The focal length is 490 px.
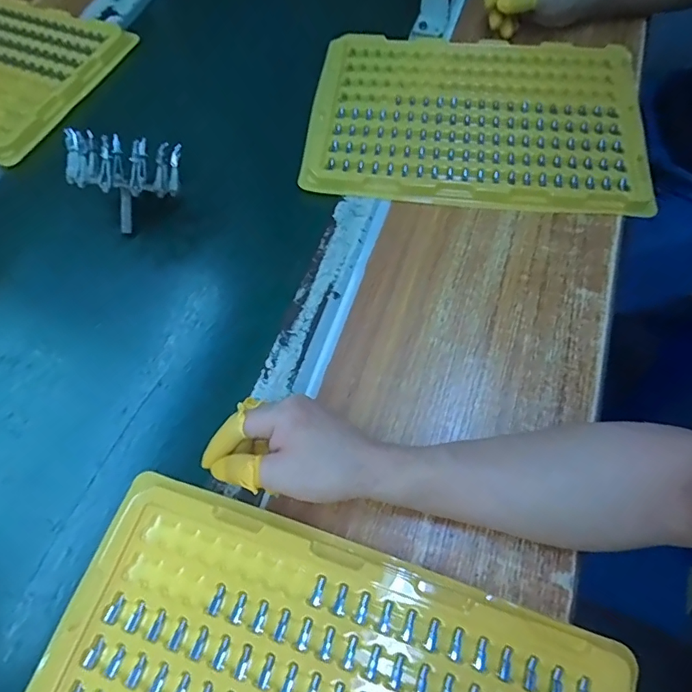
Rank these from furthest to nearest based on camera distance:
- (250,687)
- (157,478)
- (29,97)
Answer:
(29,97)
(157,478)
(250,687)

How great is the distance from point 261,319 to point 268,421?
0.154m

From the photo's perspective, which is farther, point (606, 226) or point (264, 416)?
point (606, 226)

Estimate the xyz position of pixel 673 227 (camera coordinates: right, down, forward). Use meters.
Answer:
(0.375, -0.136, 0.550)

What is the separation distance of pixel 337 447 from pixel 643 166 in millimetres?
468

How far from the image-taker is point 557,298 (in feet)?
1.550

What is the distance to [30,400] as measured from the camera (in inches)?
18.27

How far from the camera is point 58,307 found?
505 millimetres

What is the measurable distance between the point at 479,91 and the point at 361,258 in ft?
0.972

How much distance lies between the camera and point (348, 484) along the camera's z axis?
0.352m

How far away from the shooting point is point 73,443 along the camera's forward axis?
0.446 metres

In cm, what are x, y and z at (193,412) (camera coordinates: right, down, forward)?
(-13.9, 6.0, 44.7)

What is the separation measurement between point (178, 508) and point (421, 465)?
0.607 ft

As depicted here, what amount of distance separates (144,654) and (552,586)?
0.295 meters

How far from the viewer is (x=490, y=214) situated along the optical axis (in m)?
0.511

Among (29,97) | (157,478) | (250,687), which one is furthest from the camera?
(29,97)

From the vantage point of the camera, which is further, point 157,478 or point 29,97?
point 29,97

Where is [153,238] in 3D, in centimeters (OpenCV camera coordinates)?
(-21.2, -11.9, 53.9)

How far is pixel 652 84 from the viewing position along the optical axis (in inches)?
29.67

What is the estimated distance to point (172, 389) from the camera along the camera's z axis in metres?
0.457

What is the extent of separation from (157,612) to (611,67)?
2.469 feet

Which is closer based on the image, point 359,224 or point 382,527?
point 382,527

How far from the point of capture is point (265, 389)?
445mm
